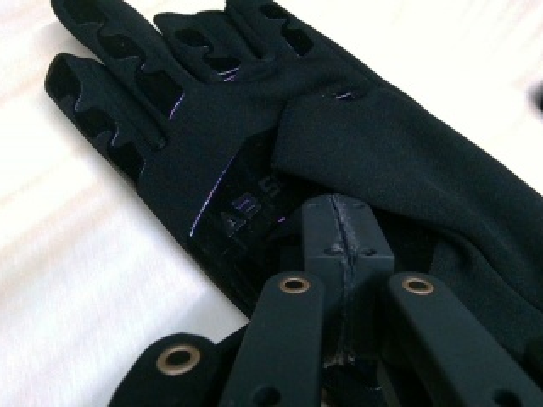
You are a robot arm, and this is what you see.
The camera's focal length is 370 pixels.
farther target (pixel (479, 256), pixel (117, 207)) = pixel (117, 207)
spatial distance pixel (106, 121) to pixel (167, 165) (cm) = 2.3
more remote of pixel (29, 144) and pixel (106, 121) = pixel (29, 144)
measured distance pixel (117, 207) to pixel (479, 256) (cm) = 10.7
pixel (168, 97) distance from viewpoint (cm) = 11.6
